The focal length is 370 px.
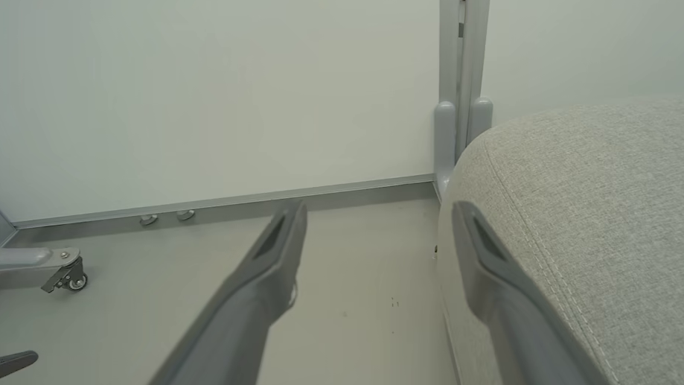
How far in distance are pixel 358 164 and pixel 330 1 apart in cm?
28.6

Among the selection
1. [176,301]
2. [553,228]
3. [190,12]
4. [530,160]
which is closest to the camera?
[553,228]

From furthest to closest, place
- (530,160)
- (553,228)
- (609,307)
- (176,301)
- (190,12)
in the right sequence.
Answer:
1. (176,301)
2. (190,12)
3. (530,160)
4. (553,228)
5. (609,307)

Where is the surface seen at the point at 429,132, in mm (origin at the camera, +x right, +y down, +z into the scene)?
(160, -108, 646)

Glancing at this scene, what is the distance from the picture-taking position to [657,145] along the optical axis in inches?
9.90

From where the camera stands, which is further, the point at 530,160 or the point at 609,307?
the point at 530,160

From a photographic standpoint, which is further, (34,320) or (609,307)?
(34,320)

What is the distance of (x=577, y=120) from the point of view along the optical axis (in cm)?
31.0

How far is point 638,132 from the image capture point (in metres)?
0.270

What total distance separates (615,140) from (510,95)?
14.01 inches

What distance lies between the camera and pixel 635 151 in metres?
0.253

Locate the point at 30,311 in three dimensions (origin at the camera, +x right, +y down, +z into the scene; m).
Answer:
(-0.556, 0.213, 0.673)

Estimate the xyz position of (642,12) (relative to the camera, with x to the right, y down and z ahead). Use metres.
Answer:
(0.462, -0.277, 0.507)

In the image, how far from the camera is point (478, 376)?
0.901 feet

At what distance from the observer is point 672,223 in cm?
20.0

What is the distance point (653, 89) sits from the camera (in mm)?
579

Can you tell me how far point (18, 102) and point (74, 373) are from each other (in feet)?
1.447

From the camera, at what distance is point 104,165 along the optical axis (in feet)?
2.255

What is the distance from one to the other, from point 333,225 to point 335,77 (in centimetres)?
29.1

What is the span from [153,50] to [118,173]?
10.24 inches

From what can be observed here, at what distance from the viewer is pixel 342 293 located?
1.971 feet

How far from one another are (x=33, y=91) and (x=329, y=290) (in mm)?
579

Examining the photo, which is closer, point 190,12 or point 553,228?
point 553,228
